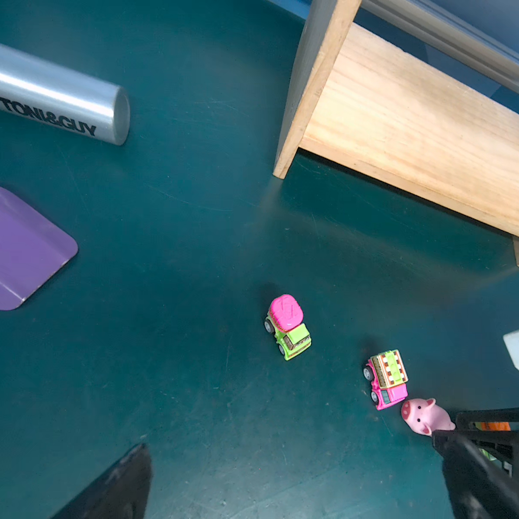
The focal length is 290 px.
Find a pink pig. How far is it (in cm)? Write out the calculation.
Location: (427, 418)
Opposite edges: (412, 429), (440, 407)
Size in pixels = sqrt((440 - 412)^2 + (429 - 407)^2) = 36 px
Real size: about 3.5 cm
Depth = focal length * real size / size in pixels = 290 * 3.5 / 36 = 28.2 cm
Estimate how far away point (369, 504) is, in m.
0.266
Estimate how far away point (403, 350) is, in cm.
32.6
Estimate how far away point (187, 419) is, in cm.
23.7
